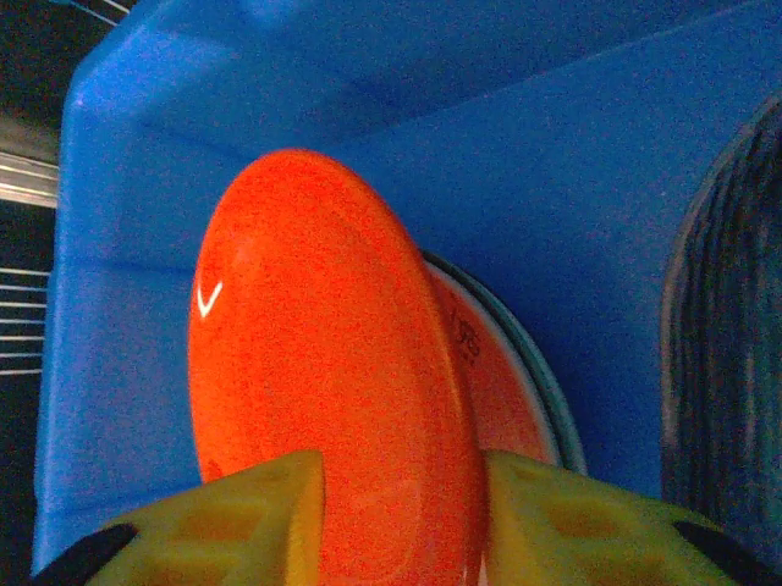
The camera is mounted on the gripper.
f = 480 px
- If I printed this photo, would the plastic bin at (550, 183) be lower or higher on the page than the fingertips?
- In the photo, the plastic bin at (550, 183) appears higher than the fingertips.
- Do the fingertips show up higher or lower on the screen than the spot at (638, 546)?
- In the camera image, the fingertips appear higher than the spot at (638, 546).
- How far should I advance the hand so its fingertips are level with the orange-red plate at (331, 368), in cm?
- I'd say 4.2 cm.
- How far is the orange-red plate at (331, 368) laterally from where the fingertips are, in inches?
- Best guess: 0.7 in to the left.
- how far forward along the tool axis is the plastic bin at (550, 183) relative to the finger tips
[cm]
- 8.2 cm more.
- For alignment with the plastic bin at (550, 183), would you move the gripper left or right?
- Confirmed: right.
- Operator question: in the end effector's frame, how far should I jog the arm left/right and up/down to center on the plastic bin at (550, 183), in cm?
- Move 4.8 cm to the right and 3.8 cm up.
